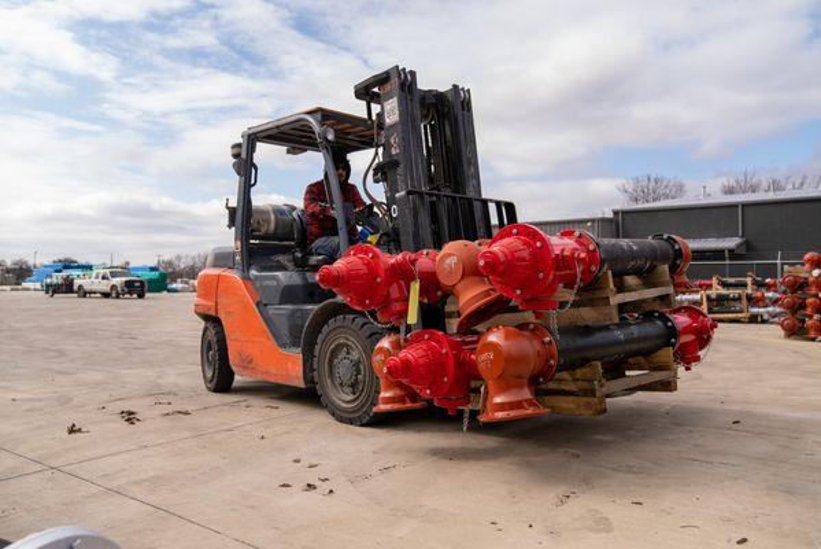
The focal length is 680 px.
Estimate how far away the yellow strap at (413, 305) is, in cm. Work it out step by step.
Edge pixels: (416, 279), (412, 326)
Physical size ≈ 33.3 cm
Size in pixels = √((416 - 412)² + (326 - 279)²) = 47 px
Distance from the camera = focal length · physical size / size in pixels = 680 · 33.3 / 47 = 481.8 cm
